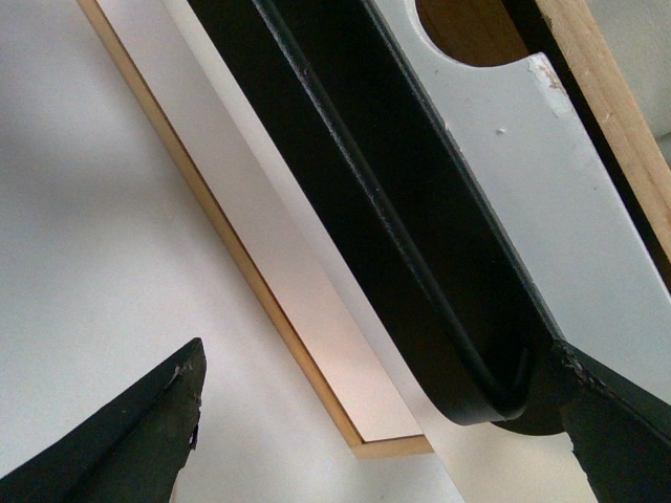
What's the front-to-back distance from the point at (137,464) to the point at (126,223), relative to the camera? Spell it out.
Fifteen centimetres
Estimate the camera's range to the point at (581,355). Spell it out.
Nine centimetres
How far away does the point at (331,22) sit from the point where this was shot? Spell it out.
Nine centimetres
